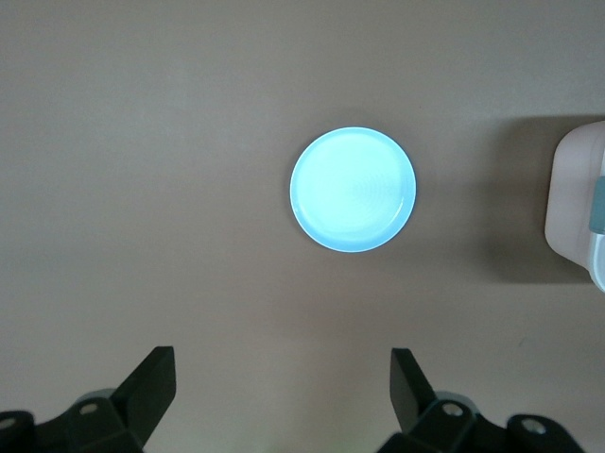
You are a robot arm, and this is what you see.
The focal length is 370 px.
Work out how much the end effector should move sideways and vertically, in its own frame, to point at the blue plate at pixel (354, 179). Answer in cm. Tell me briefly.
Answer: Shift 8.3 cm right and 10.4 cm up.
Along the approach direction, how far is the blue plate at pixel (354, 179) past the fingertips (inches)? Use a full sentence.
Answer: The forward offset of the blue plate at pixel (354, 179) from the gripper's fingertips along the approach axis is 15.8 in.
